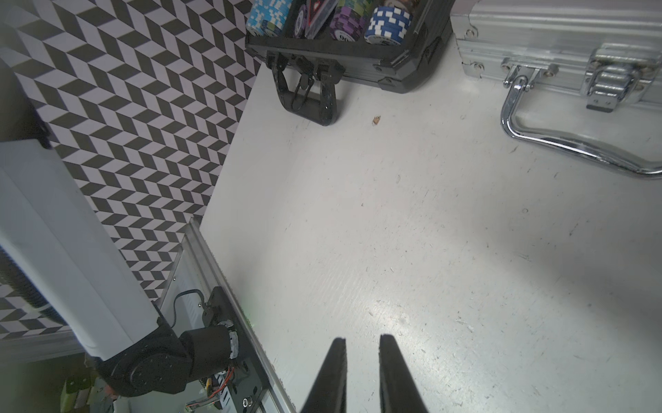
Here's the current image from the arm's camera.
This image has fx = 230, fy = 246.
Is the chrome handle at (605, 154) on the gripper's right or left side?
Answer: right
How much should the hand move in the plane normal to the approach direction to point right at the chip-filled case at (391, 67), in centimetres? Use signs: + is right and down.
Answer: (4.0, -10.2)
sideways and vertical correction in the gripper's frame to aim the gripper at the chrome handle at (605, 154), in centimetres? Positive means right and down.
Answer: (16.5, -5.3)
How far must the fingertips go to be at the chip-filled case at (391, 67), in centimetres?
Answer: 20.1
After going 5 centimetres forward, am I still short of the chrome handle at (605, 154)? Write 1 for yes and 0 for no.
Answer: 1
